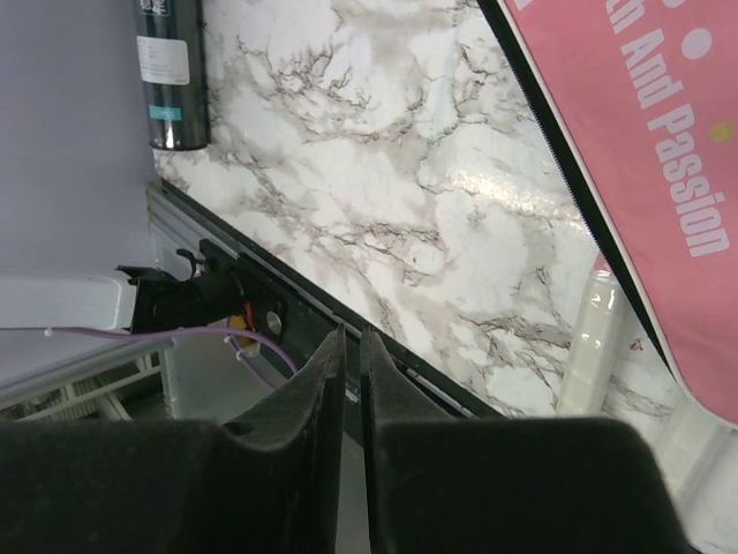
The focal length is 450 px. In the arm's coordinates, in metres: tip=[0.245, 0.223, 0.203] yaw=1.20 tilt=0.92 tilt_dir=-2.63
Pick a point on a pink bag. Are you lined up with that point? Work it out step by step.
Pink bag: at (629, 81)
Spot straight below the gripper: (581, 236)
Gap right in the image ≈ 0.022 m
Gap up in the image ≈ 0.085 m
Image right, in the arm's axes = (cos(yaw), sin(yaw)) = (cos(1.20), sin(1.20)) = (0.362, 0.932)
Image up, in the arm's axes = (-sin(yaw), cos(yaw)) = (-0.932, 0.362)
Move = gap right · image right + gap up · image up = 0.022 · (0.362, 0.932) + 0.085 · (-0.932, 0.362) = (-0.071, 0.051) m
Goal = tip + move = (0.245, 0.223) + (-0.071, 0.051) = (0.174, 0.274) m
Distance to move = √((-0.071)² + 0.051²) = 0.087 m
Lined up (within 0.02 m)? 0.087 ≥ 0.02, so no
